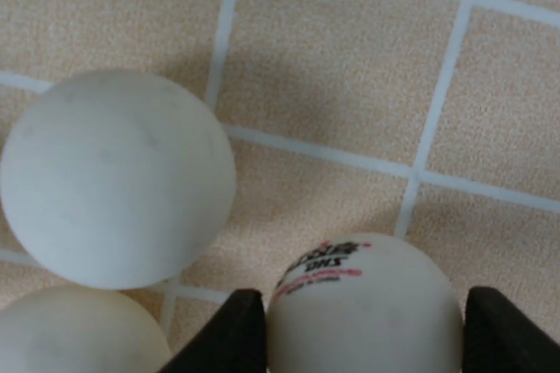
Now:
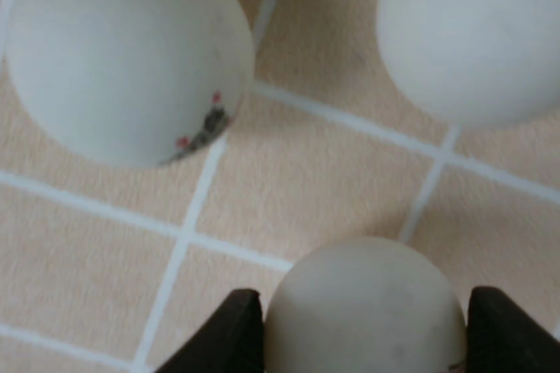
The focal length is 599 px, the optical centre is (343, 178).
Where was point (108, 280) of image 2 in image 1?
out of view
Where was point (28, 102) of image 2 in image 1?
out of view
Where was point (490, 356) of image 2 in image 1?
on the gripper
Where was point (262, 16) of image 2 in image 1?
out of view
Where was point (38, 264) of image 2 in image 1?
out of view
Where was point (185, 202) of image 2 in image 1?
out of view
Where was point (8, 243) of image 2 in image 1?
out of view
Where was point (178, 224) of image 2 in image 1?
out of view
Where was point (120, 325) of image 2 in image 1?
out of view
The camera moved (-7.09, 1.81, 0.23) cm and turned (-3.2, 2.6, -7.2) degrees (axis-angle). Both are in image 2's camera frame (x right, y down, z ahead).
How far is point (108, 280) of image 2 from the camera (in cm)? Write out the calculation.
In image 1: out of view, so can't triangulate
Estimated depth ≈ 14.3 cm
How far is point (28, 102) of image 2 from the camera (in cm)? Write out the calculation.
In image 1: out of view, so can't triangulate
Estimated depth ≈ 9.7 cm
